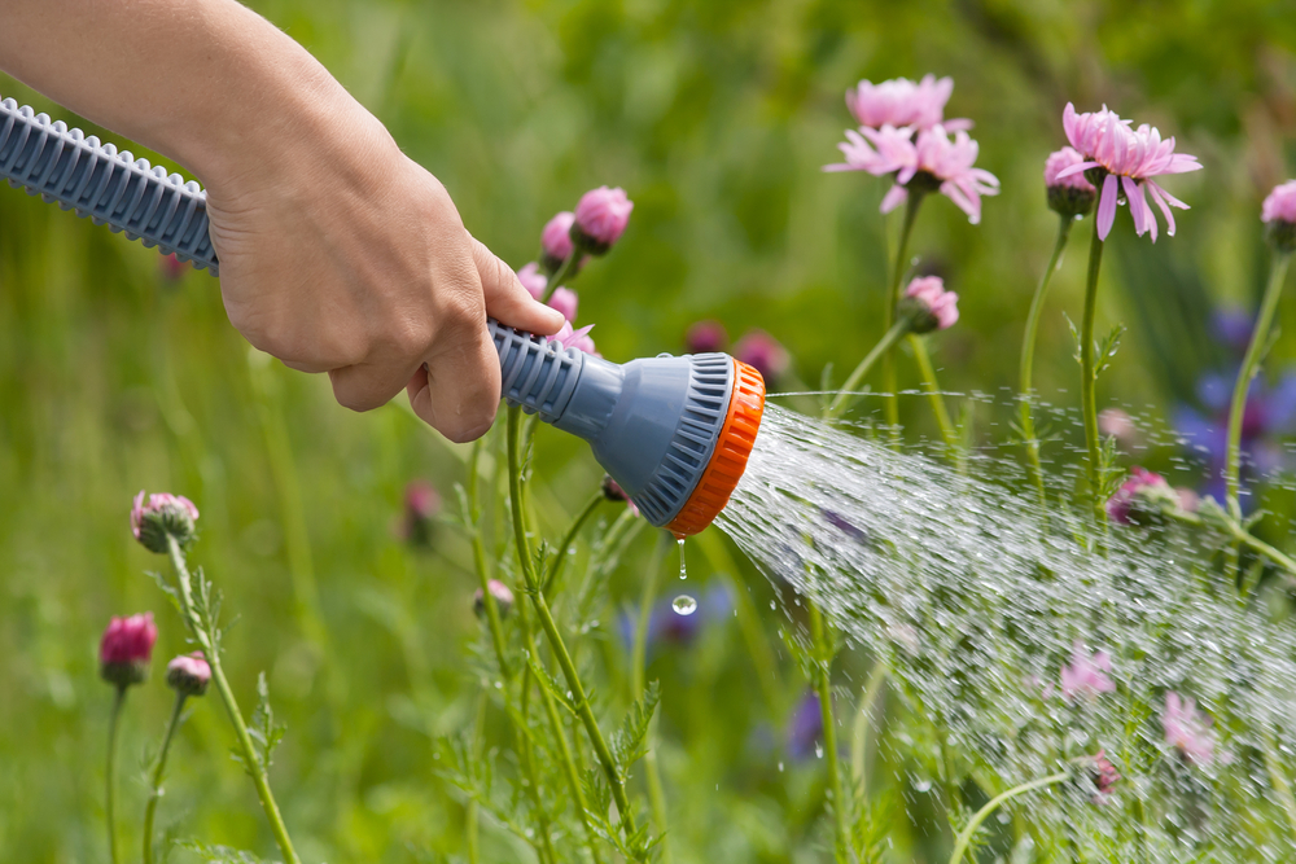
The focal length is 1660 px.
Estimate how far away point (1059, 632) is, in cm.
56.6
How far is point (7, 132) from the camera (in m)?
0.49
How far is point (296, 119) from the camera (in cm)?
47.7
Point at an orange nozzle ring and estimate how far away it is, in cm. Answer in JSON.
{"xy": [725, 454], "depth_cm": 50.4}
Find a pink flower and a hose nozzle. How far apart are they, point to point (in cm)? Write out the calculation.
Pink flower: at (1126, 166), depth ≈ 52.9 cm
Hose nozzle: at (644, 419), depth ≈ 51.1 cm
Offset across the image ≈ 17.4 cm
Depth offset = 52.9 − 51.1 = 1.8 cm
Total distance = √(offset across the image² + depth offset²) = √(17.4² + 1.8²) = 17.5 cm
